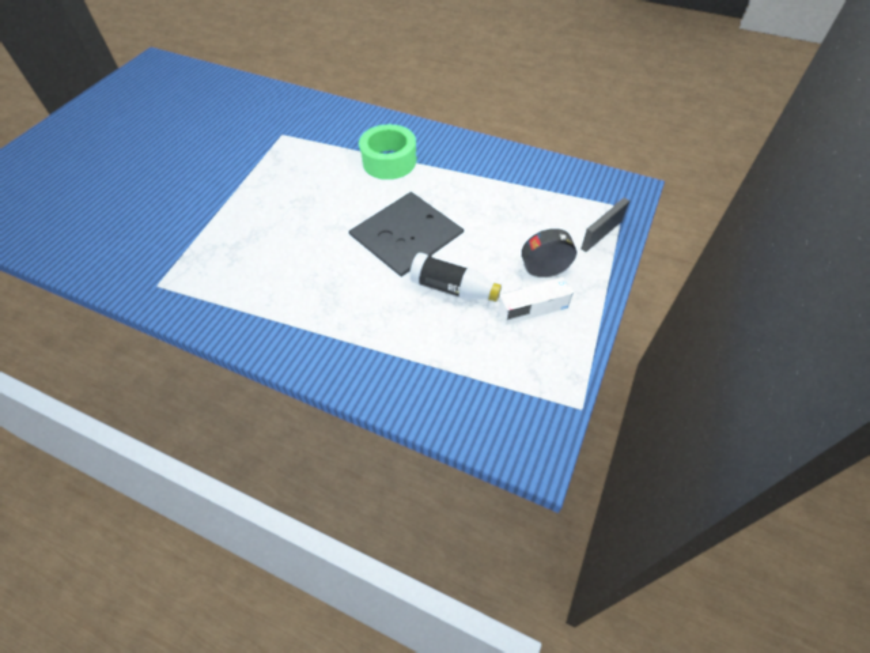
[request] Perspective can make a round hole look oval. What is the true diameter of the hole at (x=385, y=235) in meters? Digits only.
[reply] 0.027
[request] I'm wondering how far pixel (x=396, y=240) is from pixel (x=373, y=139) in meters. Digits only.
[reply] 0.252
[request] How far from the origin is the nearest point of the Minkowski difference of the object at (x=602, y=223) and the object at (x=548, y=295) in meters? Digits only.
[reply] 0.102
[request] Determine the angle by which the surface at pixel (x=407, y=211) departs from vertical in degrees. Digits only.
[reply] 90
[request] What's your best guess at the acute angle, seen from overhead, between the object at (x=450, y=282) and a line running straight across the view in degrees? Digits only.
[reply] 22
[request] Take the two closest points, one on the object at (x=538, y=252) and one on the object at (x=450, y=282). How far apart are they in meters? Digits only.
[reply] 0.050
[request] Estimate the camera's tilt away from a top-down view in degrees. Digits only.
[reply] 35
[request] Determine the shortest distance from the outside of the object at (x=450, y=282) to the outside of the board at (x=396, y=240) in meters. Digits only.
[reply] 0.009
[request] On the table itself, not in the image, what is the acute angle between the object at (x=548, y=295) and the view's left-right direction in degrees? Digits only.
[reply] 18
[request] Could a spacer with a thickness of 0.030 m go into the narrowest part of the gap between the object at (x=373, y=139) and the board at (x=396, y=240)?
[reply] yes
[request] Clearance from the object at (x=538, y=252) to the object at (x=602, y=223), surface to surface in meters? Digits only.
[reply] 0.038
